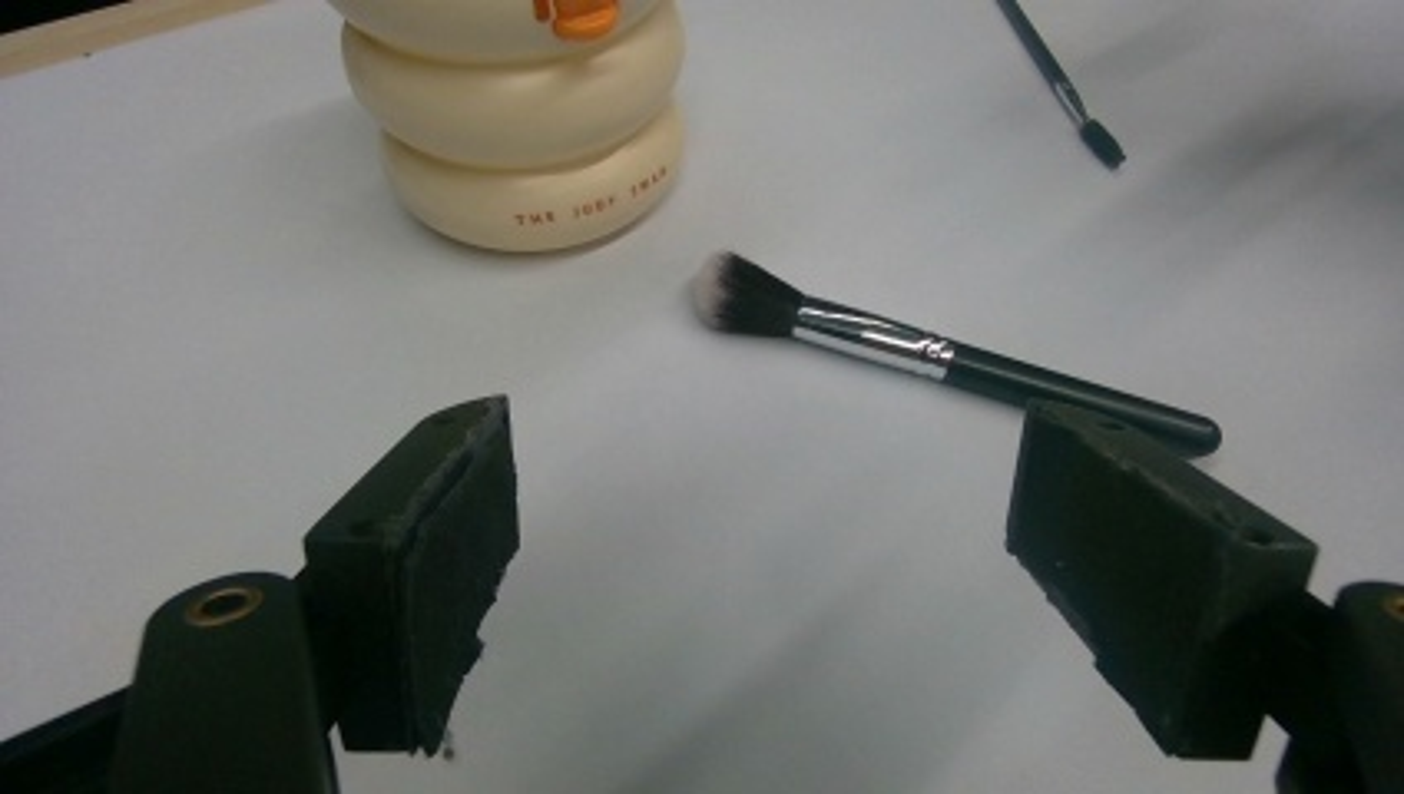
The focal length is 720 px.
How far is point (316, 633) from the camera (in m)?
0.064
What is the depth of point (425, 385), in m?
0.206
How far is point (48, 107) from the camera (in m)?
0.284
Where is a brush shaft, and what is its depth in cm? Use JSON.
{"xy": [1001, 378], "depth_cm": 20.5}
